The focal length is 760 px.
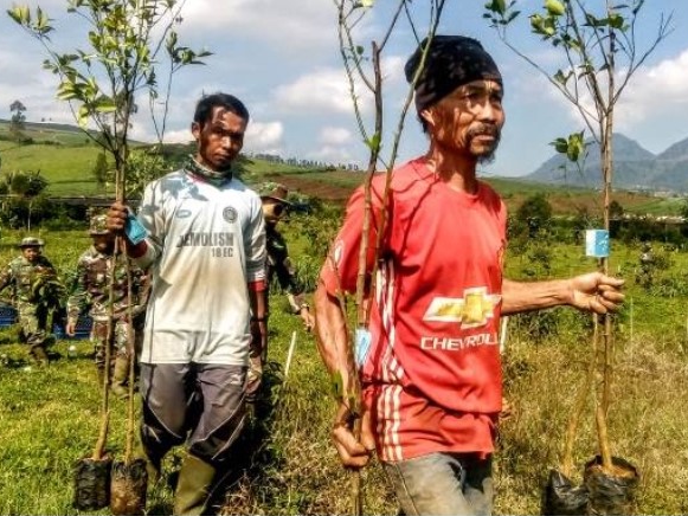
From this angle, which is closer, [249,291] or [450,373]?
[450,373]

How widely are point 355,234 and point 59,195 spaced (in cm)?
6959

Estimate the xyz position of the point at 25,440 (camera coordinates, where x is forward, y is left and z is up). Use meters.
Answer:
(6.37, 2.62, -1.51)

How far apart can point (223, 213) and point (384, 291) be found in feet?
5.53

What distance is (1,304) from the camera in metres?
15.0

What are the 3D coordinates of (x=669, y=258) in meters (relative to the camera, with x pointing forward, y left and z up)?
(35.68, -15.53, -0.03)

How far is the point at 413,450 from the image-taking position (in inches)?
92.8

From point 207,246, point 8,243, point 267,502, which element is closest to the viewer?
point 207,246

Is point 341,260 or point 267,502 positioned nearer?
point 341,260

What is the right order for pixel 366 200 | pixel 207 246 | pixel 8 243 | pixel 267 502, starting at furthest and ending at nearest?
pixel 8 243, pixel 267 502, pixel 207 246, pixel 366 200

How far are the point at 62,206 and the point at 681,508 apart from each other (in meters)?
50.6

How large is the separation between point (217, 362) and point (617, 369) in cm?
622

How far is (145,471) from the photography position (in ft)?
12.8

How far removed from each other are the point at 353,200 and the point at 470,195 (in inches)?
17.5

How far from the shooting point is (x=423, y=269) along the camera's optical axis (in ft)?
7.78

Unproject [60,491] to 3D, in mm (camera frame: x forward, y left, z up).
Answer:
(5115, 1871, -1549)

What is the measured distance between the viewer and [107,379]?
12.8 ft

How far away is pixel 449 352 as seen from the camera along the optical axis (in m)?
2.40

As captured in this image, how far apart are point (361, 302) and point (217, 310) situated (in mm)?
1910

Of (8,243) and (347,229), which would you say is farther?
(8,243)

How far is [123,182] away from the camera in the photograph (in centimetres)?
358

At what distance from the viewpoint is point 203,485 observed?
3.92m

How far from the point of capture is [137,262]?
146 inches
